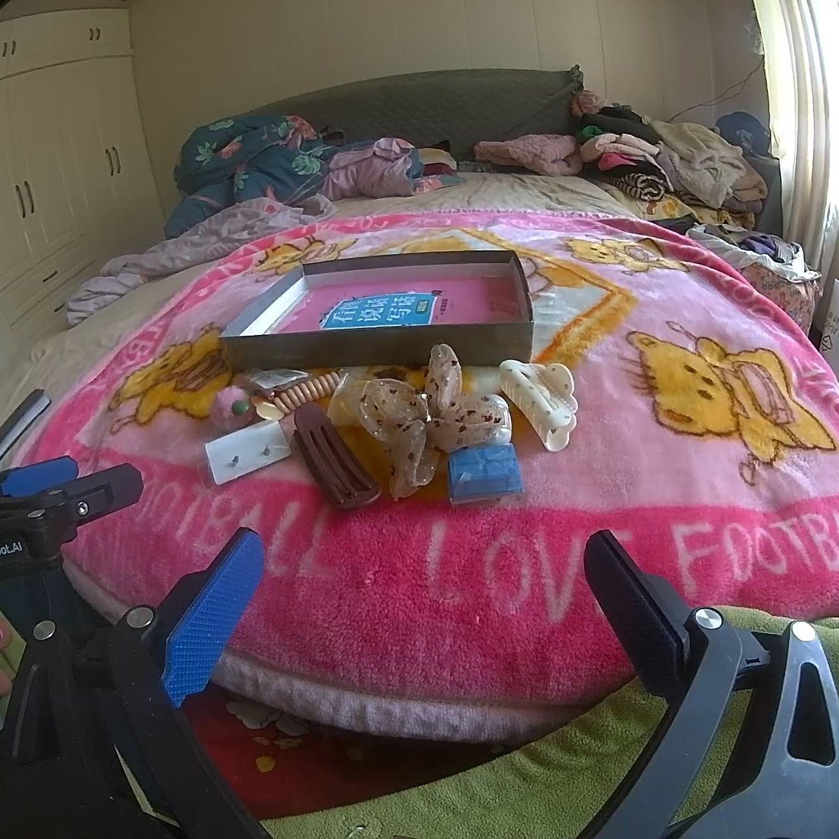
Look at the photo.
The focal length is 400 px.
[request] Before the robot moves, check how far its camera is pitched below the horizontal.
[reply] 43°.
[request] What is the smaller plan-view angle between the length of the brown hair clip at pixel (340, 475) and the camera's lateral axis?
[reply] 54°.
